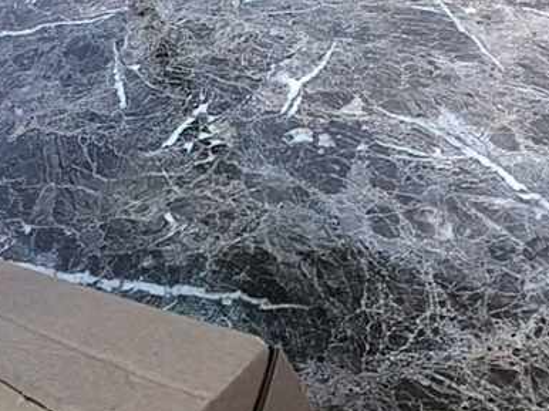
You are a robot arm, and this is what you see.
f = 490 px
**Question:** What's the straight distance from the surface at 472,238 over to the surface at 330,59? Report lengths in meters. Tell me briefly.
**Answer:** approx 0.145 m

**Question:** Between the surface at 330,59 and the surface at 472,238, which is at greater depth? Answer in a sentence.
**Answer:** The surface at 330,59 is the farther one.

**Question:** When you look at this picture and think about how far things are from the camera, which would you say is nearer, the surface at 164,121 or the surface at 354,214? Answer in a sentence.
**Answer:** The surface at 354,214 is closer to the camera.

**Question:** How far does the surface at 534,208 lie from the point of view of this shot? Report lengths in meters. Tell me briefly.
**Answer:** Close to 0.215 m.

